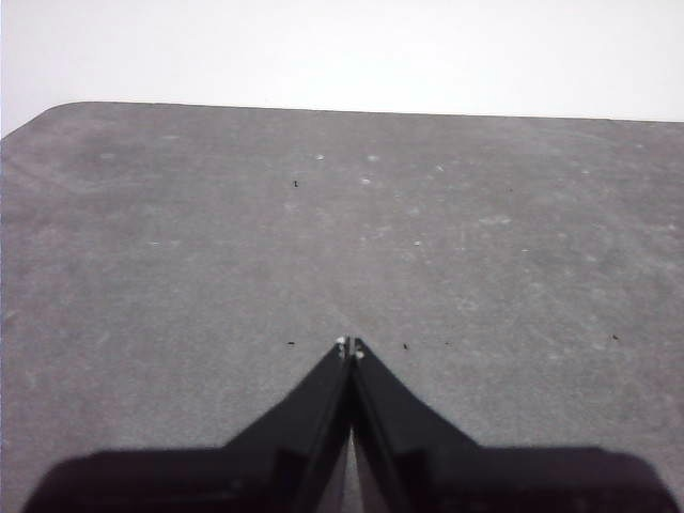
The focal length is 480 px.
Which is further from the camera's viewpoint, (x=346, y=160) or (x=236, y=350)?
(x=346, y=160)

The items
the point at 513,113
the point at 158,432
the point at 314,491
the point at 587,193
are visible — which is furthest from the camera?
the point at 513,113

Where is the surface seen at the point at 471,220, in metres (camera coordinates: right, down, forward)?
(0.119, -0.036, 0.472)

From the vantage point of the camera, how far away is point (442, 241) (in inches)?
17.15

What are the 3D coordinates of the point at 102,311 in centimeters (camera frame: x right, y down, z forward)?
(-16.6, 3.6, 32.7)

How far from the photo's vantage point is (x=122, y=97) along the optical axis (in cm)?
71.8

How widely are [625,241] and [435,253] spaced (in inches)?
7.38

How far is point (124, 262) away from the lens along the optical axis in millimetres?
376

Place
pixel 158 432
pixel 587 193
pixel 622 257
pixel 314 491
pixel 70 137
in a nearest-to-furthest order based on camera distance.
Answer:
pixel 314 491 < pixel 158 432 < pixel 622 257 < pixel 587 193 < pixel 70 137

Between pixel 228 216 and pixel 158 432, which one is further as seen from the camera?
pixel 228 216

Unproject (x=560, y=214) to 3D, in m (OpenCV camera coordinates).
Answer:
(0.214, -0.044, 0.494)

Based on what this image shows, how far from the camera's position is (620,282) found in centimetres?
39.4

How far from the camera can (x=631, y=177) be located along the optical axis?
1.931ft

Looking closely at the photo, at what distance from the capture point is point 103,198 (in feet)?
1.524

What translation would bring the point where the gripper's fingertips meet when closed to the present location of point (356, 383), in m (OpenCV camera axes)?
(0.002, 0.001, -0.027)

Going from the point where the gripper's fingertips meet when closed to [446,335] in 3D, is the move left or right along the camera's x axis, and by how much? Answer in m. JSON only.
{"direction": "right", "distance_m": 0.065}

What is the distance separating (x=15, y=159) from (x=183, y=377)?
404 mm

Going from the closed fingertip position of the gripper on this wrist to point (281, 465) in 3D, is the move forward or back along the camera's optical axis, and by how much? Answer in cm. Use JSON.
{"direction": "back", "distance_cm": 7.4}

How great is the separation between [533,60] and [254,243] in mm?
554

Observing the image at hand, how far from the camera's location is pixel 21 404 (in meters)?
0.260

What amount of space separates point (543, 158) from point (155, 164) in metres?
0.472

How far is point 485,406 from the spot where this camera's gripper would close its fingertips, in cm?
17.4

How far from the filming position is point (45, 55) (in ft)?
2.225

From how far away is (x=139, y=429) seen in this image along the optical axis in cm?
25.2

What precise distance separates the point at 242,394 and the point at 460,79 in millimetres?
623

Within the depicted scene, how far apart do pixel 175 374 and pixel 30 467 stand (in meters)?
0.080

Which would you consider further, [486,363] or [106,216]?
[106,216]
